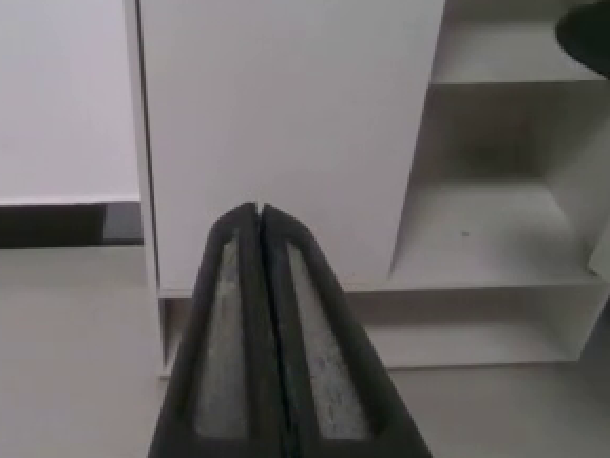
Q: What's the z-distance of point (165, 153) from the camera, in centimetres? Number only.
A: 50
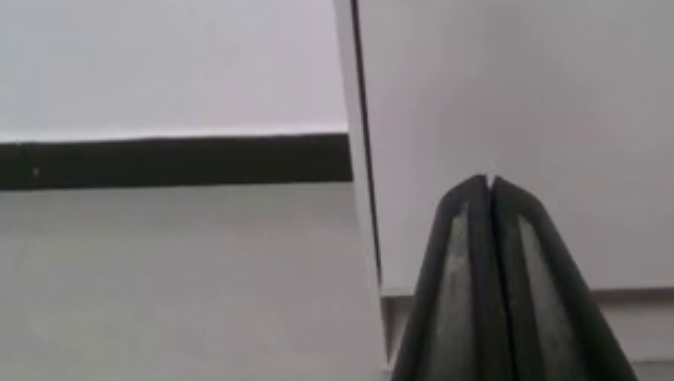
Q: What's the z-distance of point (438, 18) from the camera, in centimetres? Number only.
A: 32
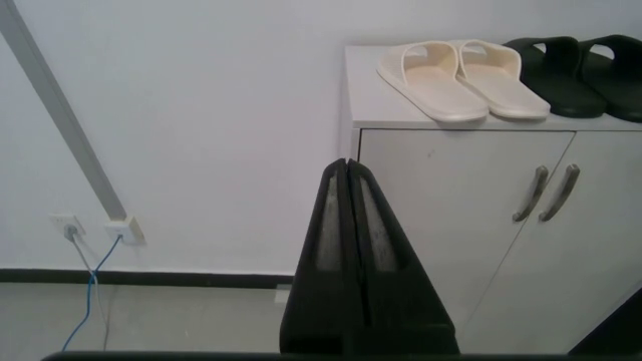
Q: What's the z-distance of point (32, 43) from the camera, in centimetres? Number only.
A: 48
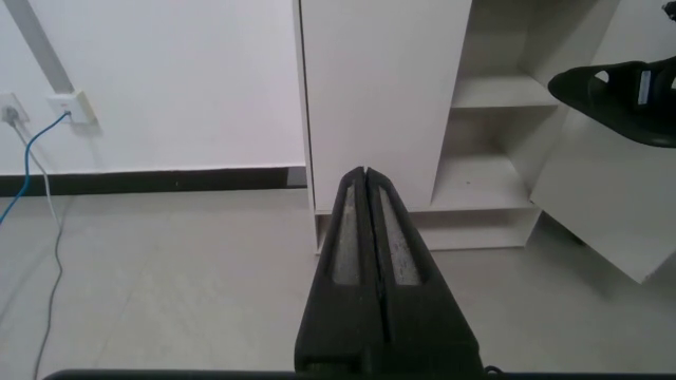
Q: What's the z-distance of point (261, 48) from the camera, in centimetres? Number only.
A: 63
